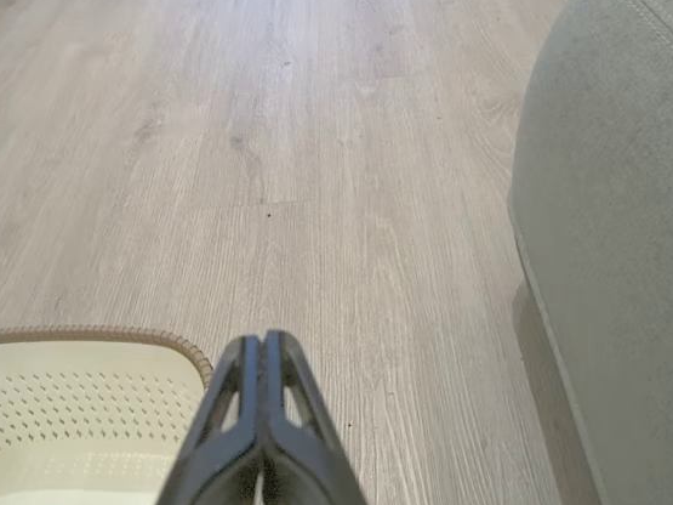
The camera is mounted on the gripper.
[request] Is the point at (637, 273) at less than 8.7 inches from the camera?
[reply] Nope.
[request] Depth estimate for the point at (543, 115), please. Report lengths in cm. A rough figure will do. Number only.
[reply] 50
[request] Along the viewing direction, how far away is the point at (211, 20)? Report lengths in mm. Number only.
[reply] 1320
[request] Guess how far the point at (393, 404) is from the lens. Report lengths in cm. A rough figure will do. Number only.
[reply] 61
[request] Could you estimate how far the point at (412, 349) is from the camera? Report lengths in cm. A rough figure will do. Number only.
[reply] 65
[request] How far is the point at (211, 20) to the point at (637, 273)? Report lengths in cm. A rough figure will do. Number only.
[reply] 119
